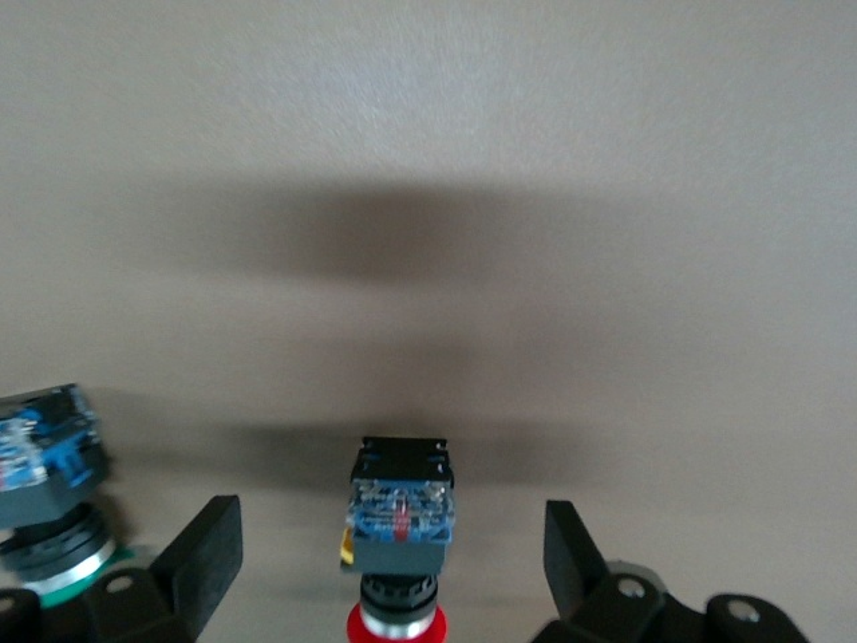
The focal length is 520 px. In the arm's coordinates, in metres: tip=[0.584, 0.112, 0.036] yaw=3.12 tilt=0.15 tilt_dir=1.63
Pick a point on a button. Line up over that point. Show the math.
Button: at (399, 515)
Going straight down, the gripper lands at: (398, 494)
Gap right in the image ≈ 0.000 m
Gap up in the image ≈ -0.007 m
Image right, in the arm's axes = (cos(yaw), sin(yaw)) = (cos(3.12), sin(3.12)) = (-1.000, 0.022)
Image up, in the arm's axes = (-sin(yaw), cos(yaw)) = (-0.022, -1.000)
Move = gap right × image right + gap up × image up = 0.000 × (-1.000, 0.022) + (-0.007) × (-0.022, -1.000) = (0.000, 0.007) m
Goal = tip + move = (0.584, 0.112) + (0.000, 0.007) = (0.584, 0.119) m
Distance to move = √(0.000² + 0.007²) = 0.007 m
Lined up already (within 0.02 m)? 0.007 < 0.02, so yes
